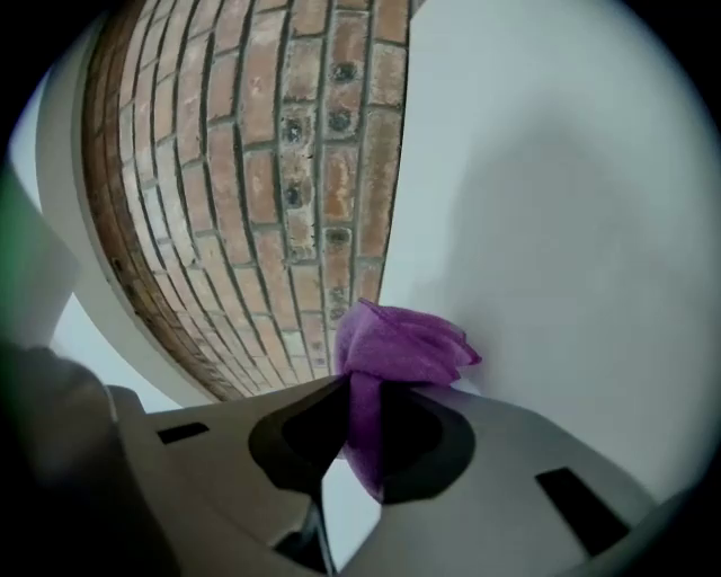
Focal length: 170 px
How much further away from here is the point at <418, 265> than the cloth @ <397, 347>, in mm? 123
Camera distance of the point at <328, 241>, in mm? 280
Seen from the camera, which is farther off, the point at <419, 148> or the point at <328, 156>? point at <328, 156>
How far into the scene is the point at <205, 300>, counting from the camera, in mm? 302
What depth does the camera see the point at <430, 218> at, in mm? 177
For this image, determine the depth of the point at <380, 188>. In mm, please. 240
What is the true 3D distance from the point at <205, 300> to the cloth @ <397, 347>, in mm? 432
